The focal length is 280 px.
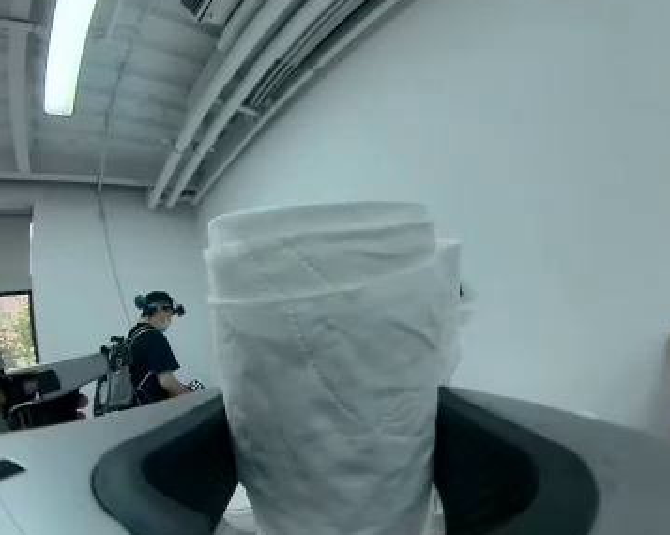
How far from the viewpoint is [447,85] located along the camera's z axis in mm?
1128

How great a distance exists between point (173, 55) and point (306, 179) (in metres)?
1.345

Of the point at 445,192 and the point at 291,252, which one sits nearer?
the point at 291,252

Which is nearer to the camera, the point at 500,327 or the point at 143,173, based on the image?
the point at 500,327

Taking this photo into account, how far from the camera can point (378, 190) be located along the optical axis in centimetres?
144.8

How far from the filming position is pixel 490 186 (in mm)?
1079

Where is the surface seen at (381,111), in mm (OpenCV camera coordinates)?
(255, -832, 1374)

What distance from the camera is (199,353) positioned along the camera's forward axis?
263.9 cm

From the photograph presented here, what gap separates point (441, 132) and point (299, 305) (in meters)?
1.382

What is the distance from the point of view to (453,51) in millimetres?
1075

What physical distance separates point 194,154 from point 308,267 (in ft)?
8.299

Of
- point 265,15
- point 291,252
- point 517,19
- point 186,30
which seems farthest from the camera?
point 186,30

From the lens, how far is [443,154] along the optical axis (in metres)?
1.194

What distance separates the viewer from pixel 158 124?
209.1 centimetres

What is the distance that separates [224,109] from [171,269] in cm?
172.3

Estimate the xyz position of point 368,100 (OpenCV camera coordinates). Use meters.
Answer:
(0.191, -0.929, 1.416)

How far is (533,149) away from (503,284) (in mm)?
569

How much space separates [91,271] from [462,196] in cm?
301.3

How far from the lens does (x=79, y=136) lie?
1.816 meters

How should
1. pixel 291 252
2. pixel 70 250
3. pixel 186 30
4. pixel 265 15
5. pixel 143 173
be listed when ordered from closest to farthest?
pixel 291 252
pixel 265 15
pixel 186 30
pixel 70 250
pixel 143 173

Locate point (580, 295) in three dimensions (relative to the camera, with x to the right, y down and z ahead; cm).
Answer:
(94.5, 12.5, 89.5)

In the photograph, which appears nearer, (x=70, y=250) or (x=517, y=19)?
(x=517, y=19)

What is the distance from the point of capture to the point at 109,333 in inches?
84.57
